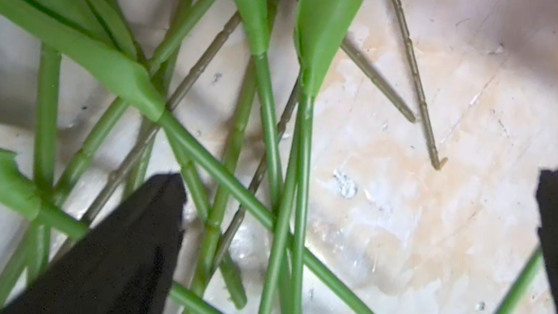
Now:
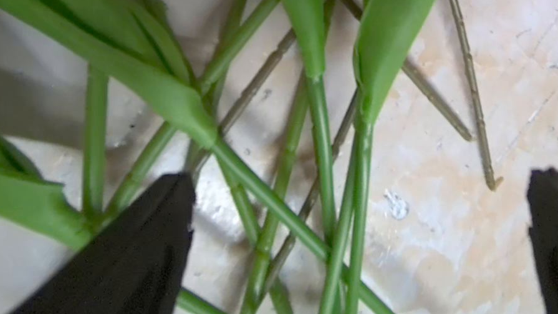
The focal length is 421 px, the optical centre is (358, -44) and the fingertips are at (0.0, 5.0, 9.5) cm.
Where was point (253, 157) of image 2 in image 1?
[205, 138]
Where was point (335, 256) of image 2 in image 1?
[281, 224]
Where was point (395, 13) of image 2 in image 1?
out of view
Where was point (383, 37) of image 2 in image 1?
[320, 13]
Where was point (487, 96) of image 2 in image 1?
[429, 80]
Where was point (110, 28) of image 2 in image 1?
[60, 5]
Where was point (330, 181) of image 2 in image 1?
[276, 155]
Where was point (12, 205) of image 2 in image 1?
out of view
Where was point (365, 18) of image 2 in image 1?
out of view
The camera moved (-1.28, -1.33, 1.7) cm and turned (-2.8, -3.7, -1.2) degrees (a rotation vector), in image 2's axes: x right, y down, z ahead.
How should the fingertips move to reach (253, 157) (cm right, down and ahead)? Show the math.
In image 1: (205, 138)
Lens distortion: small
Without the rotation = (205, 138) rotated by (2.8, 3.7, 1.2) degrees = (234, 108)
Disparity in y = 108 - 157 = -49 px
Pixels from centre = 108 - (-44) = 152 px
Depth = (focal length * move down - pixels from centre * move ahead) / disparity = (421 * (-1.33) - 152 * 1.7) / (-49) = (-559.93 - 258.4) / (-49) = -818.33 / (-49) = 16.7 cm
Right of the camera: about -4.2 cm
Down from the camera: about 7.5 cm
From the fingertips = (right, down, depth) - fingertips = (-4.2, 7.5, 16.7) - (0.0, 5.0, 9.5) = (-4.2, 2.5, 7.2) cm
Between the fingers? no
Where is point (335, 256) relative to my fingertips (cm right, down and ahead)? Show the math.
In image 1: (281, 224)
Lens distortion: small
Without the rotation = (281, 224) rotated by (2.8, 3.7, 1.2) degrees = (305, 192)
Disparity in y = 192 - 256 = -64 px
Pixels from centre = 192 - (-44) = 236 px
Depth = (focal length * move down - pixels from centre * move ahead) / disparity = (421 * (-1.33) - 236 * 1.7) / (-64) = (-559.93 - 401.2) / (-64) = -961.13 / (-64) = 15.0 cm
Right of the camera: about -0.8 cm
Down from the camera: about 10.0 cm
From the fingertips = (right, down, depth) - fingertips = (-0.8, 10.0, 15.0) - (0.0, 5.0, 9.5) = (-0.8, 5.0, 5.5) cm
Between the fingers? no
